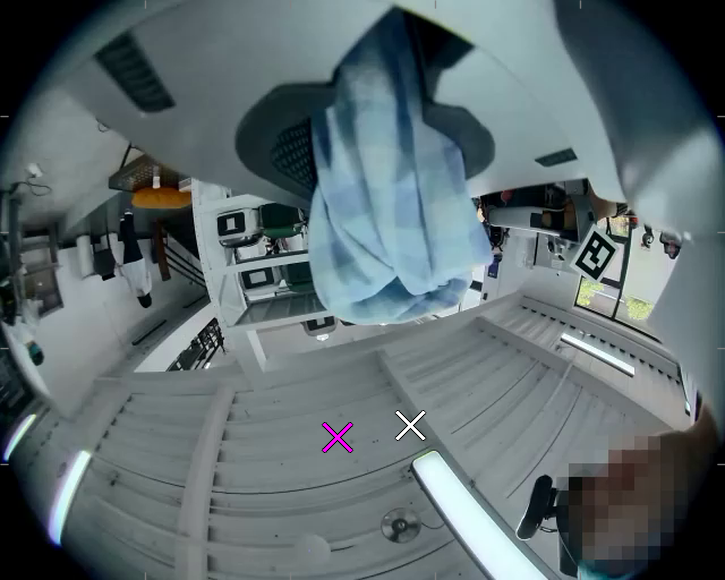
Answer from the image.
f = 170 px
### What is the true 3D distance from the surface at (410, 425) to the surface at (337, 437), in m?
A straight line from the surface at (410, 425) to the surface at (337, 437) would be 0.67 m long.

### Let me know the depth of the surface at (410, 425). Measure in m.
From the look of it, the surface at (410, 425) is 1.30 m from the camera.

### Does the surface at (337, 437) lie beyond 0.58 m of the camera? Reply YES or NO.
YES.

